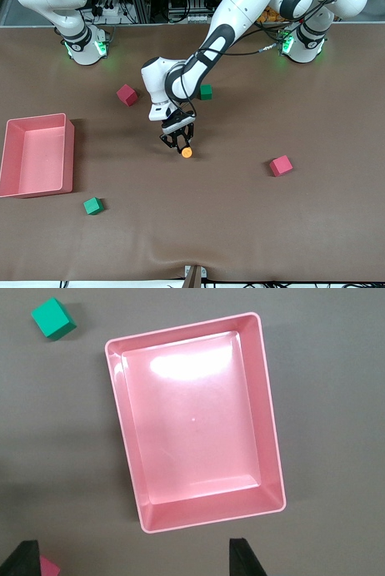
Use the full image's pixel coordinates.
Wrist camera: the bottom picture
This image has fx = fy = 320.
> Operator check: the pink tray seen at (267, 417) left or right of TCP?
It's right for the pink tray seen at (267, 417).
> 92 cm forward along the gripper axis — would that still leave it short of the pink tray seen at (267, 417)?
nope
